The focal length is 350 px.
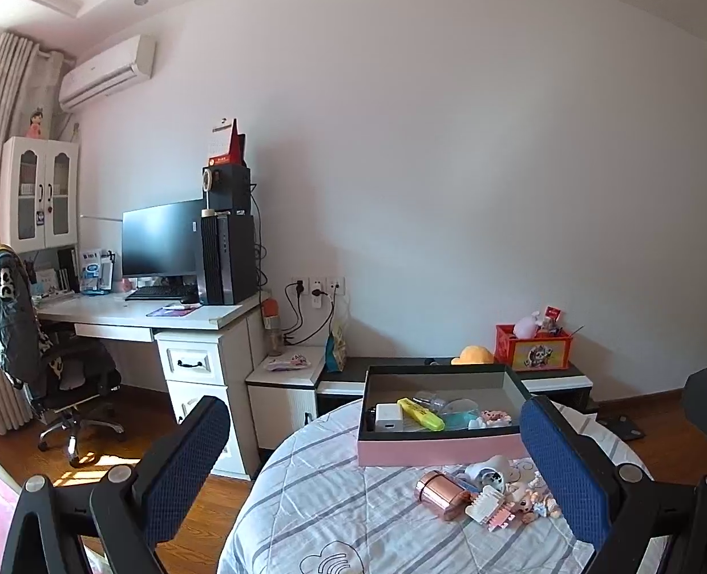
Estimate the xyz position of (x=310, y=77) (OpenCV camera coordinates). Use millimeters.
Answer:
(-227, -1042, 1519)

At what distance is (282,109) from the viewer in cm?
155.8

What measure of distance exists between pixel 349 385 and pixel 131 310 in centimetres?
102.2

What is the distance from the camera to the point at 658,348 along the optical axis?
58.68 inches

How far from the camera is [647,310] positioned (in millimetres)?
1471

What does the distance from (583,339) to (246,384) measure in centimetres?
166.3

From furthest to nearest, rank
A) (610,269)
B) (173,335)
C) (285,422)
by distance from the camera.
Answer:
(610,269), (285,422), (173,335)

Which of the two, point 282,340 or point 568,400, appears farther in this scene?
point 282,340

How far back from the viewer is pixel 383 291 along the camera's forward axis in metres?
1.629

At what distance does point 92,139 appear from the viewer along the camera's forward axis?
1714mm

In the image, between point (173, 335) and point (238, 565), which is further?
point (173, 335)

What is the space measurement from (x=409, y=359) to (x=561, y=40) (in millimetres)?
1929

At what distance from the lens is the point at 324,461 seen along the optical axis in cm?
45.5

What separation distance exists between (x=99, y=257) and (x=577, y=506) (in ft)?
7.873

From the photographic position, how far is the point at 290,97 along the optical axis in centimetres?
154.4

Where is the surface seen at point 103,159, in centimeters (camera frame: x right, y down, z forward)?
(-160.5, -82.0, 171.9)

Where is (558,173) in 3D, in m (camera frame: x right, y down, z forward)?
(0.998, -0.566, 1.449)

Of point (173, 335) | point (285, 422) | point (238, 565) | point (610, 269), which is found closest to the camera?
point (238, 565)

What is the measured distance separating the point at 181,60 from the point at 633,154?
262.1cm

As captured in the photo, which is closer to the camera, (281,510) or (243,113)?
(281,510)

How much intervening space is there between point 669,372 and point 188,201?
2931mm

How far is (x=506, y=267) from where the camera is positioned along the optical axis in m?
1.546

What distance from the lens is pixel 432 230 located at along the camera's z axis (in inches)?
61.51
